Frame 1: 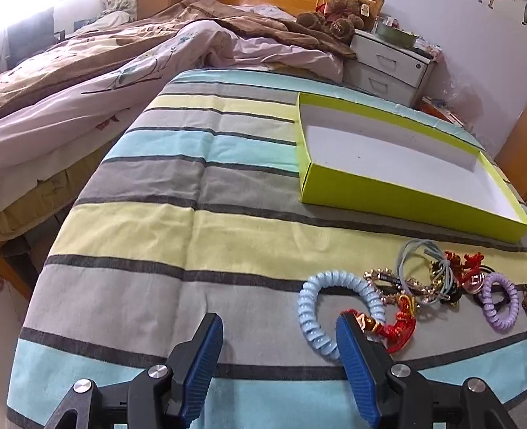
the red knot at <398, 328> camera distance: 12.5 centimetres
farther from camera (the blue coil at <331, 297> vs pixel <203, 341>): the blue coil at <331, 297>
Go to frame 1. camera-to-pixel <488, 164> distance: 27.5 centimetres
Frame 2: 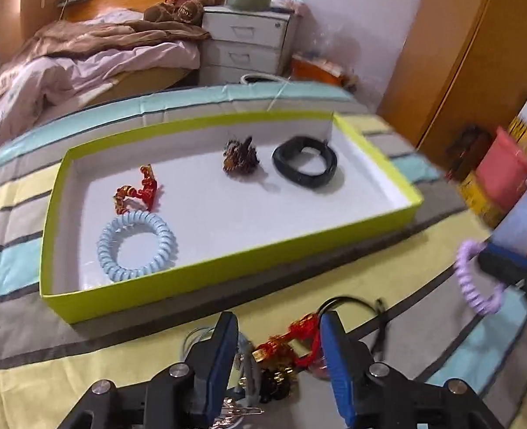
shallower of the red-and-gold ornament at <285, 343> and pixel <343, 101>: the red-and-gold ornament at <285, 343>
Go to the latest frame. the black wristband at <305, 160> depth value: 26.2 centimetres
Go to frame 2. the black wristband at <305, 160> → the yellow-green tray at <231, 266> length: 15.3 centimetres
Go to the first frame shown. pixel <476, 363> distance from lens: 11.8 centimetres
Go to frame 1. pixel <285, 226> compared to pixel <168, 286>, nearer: pixel <168, 286>
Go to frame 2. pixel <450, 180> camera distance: 86.1 centimetres
